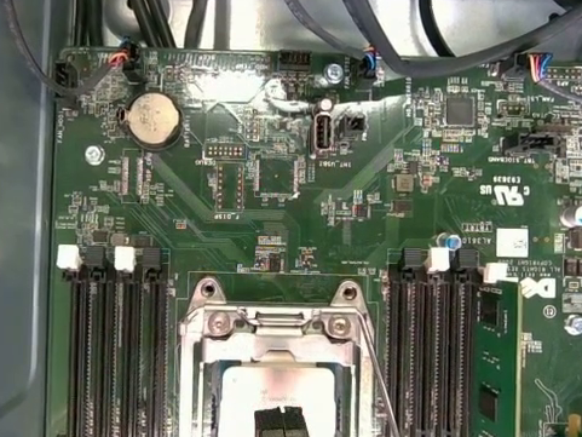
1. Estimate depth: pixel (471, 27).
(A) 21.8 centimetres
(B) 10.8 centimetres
(A)
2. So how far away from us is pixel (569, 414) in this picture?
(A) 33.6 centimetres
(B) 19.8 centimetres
(B)
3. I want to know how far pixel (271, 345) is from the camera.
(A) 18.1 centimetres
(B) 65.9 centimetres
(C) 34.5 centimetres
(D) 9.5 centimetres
(A)
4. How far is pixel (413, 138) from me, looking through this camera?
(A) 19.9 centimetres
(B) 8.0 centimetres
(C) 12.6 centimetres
(A)
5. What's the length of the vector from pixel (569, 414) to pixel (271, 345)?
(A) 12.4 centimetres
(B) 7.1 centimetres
(A)
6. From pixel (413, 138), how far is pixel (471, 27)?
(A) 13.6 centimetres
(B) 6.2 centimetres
(B)
